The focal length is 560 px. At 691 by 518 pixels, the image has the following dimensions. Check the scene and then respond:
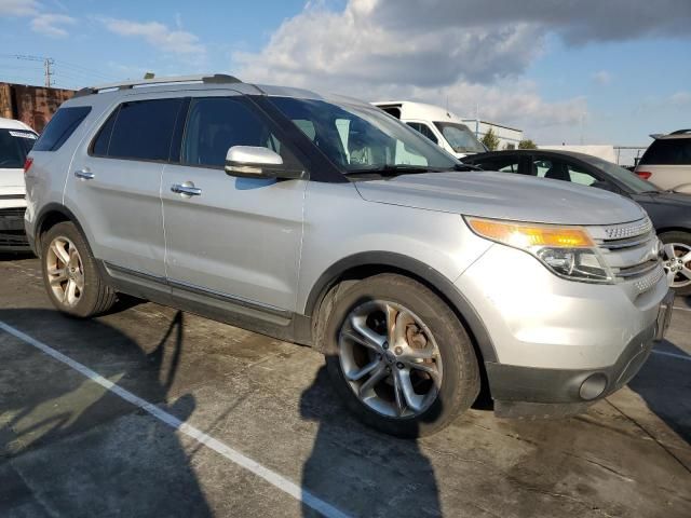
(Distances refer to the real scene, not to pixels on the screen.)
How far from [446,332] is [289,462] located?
3.13ft

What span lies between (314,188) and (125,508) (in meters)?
1.75

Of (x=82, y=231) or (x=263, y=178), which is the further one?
(x=82, y=231)

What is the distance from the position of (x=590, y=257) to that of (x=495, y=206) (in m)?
0.47

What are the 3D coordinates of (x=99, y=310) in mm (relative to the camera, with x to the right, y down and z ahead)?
(-1983, 414, 4551)

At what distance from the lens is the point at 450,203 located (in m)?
2.67

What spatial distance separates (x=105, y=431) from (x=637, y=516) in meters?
2.50

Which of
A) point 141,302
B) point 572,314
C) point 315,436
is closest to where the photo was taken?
point 572,314

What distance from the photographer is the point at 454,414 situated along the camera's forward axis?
8.86 feet

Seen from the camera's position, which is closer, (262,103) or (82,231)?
(262,103)

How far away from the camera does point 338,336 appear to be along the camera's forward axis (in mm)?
3021

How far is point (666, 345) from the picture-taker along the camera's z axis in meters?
4.48

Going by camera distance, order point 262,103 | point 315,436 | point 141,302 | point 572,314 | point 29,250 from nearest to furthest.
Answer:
point 572,314 < point 315,436 < point 262,103 < point 141,302 < point 29,250

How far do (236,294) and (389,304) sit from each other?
1062mm

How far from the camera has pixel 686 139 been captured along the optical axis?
8.16 meters

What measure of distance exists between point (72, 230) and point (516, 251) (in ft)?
11.6

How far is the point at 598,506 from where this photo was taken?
2.39 metres

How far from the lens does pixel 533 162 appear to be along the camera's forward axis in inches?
279

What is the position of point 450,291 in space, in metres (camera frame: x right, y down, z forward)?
(0.48, 0.15, 2.57)

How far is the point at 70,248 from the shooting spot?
4.59 m

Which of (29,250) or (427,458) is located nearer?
(427,458)

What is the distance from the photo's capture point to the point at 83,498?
2348mm

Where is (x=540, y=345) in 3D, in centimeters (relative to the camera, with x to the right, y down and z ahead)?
(84, 38, 244)
